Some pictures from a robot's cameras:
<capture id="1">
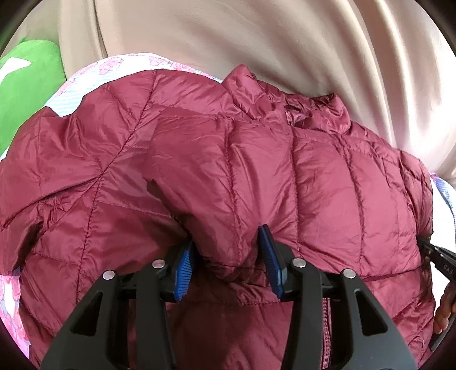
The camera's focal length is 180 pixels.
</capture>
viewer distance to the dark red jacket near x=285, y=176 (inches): 5.3
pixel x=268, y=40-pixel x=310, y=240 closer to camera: pixel x=310, y=240
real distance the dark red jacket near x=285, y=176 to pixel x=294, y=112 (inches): 4.8
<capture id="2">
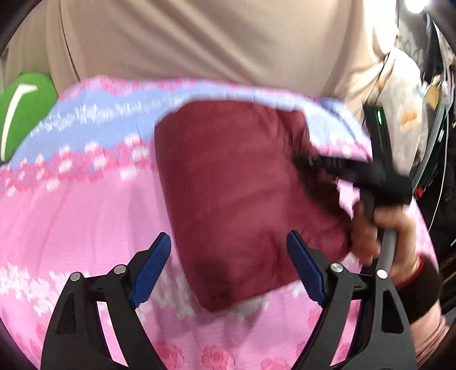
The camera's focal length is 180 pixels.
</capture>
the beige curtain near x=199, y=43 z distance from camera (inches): 16.3
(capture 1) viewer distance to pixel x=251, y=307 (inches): 3.6
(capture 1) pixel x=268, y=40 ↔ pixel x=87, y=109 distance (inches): 9.5
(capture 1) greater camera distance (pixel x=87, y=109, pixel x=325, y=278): pixel x=87, y=109
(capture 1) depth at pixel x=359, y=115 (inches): 9.1
